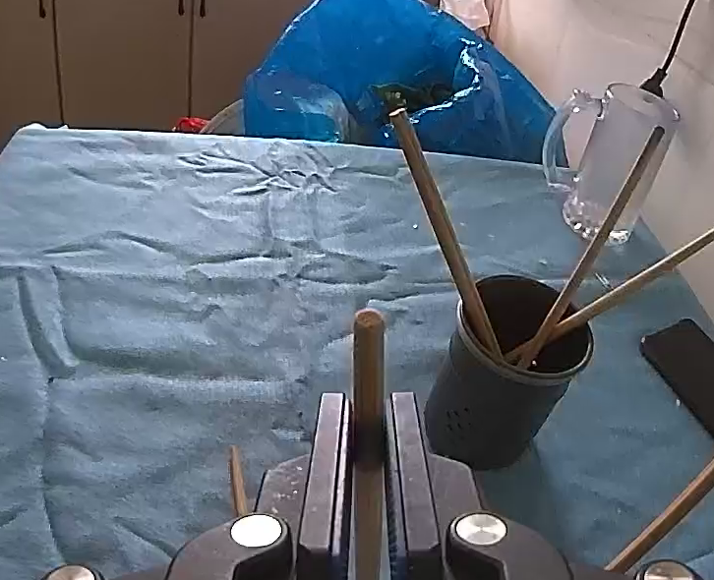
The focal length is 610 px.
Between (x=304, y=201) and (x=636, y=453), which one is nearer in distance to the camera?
(x=636, y=453)

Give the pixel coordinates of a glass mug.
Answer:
(611, 158)

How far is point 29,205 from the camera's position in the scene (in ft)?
1.595

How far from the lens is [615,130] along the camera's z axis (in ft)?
1.725

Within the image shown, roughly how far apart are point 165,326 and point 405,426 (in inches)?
13.47

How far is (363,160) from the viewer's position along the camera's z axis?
63.0cm

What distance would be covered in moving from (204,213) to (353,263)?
5.56 inches

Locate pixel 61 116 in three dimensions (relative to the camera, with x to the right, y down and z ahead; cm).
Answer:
(-82.3, -47.0, 148.7)

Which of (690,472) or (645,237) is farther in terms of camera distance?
(645,237)

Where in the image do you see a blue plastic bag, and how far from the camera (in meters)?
(394, 70), 0.879 meters

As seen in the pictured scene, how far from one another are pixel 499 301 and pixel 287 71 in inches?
21.71

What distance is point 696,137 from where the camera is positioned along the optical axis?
0.679 meters

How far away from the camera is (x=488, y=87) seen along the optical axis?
2.369ft

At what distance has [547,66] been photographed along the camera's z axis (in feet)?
3.488

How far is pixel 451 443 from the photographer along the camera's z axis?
0.368 metres

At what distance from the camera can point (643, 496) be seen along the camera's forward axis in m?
0.369

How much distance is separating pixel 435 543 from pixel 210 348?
35.0cm

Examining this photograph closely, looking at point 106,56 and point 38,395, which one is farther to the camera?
point 106,56

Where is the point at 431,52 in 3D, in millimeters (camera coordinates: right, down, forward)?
(112, -360, 865)

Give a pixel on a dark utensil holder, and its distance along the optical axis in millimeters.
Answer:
(512, 394), 320 millimeters
